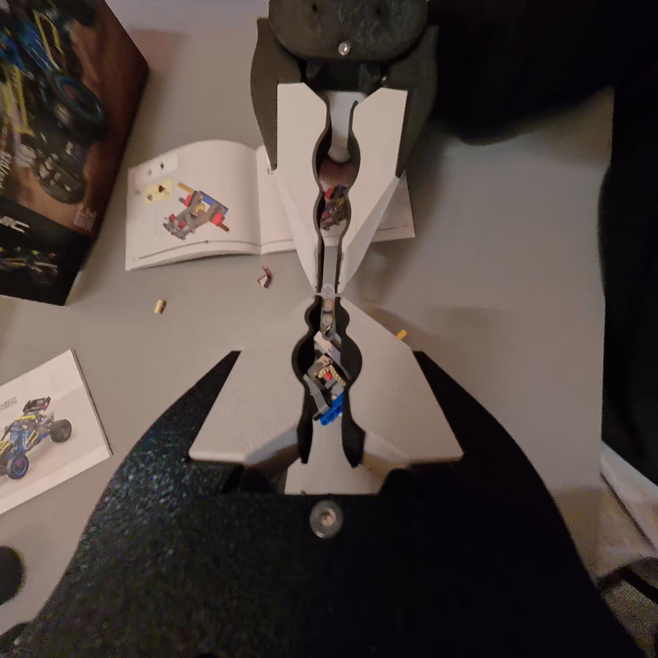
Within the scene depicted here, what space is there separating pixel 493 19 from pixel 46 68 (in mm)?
310

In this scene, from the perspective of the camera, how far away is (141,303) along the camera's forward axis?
25.4 centimetres

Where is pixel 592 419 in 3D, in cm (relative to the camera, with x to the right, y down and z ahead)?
(19.9, 6.9, 20.8)

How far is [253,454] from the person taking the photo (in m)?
0.064

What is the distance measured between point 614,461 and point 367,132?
1.058 feet

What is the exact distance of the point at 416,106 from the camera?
0.442ft

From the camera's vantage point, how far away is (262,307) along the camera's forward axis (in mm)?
244

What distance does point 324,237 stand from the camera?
9.68 inches

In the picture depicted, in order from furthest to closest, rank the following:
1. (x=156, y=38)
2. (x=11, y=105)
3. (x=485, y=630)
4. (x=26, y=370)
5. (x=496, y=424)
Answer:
(x=156, y=38) → (x=26, y=370) → (x=11, y=105) → (x=496, y=424) → (x=485, y=630)

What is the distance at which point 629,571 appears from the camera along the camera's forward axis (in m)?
0.239

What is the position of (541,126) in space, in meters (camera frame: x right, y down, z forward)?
(0.186, -0.177, 0.242)

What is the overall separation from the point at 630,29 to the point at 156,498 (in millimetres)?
360

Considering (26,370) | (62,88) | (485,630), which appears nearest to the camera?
(485,630)

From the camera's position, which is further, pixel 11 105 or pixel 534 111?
pixel 534 111

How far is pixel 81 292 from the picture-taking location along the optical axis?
261 millimetres

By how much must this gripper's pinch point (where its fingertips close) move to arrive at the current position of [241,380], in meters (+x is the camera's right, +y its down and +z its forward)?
(-0.027, 0.030, -0.068)

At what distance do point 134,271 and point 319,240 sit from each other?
0.707 feet

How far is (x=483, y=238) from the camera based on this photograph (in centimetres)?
23.4

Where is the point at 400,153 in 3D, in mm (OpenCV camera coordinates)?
(35, -87, 136)

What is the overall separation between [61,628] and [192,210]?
261 millimetres

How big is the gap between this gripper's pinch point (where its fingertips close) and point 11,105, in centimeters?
26.0

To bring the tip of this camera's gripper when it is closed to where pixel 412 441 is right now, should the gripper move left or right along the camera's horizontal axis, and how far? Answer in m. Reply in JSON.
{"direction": "right", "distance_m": 0.020}

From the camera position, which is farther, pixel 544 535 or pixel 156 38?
pixel 156 38

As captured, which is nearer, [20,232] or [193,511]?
[193,511]

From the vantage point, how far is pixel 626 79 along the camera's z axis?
0.228 m

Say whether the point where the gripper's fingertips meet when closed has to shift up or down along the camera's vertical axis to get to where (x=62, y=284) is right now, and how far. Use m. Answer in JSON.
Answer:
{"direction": "up", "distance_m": 0.026}

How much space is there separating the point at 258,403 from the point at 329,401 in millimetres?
142
